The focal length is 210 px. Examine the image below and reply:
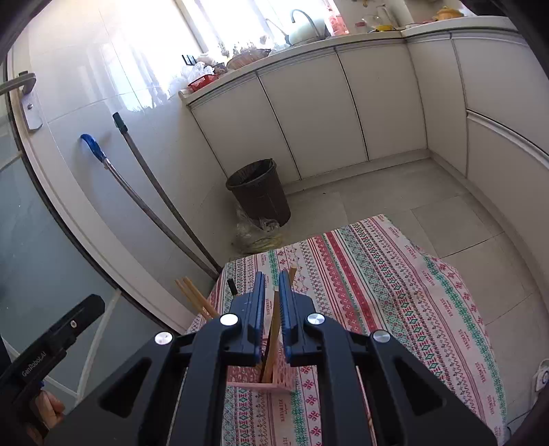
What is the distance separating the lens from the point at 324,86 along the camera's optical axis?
823 millimetres

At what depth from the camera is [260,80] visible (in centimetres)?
83.3

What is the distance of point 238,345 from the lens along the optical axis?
0.217ft

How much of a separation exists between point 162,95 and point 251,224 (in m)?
0.785

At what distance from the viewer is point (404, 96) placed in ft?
2.515

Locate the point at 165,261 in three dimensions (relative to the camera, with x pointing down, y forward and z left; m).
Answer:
(0.114, 0.622, 0.341)

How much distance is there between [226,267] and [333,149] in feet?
2.718

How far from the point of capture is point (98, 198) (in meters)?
0.419

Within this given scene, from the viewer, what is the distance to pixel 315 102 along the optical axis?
881mm

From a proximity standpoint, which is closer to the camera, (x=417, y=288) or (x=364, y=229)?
(x=417, y=288)

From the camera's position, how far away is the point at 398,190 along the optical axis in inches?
35.51

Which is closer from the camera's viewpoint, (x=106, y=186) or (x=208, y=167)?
(x=106, y=186)

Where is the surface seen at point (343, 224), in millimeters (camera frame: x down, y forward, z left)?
(-12, 895, -321)

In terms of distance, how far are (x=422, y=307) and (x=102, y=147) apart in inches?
34.00

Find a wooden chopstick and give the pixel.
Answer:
(273, 339)

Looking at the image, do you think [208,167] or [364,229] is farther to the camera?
[208,167]

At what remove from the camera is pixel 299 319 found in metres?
0.077

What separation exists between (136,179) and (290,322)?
69.2 cm
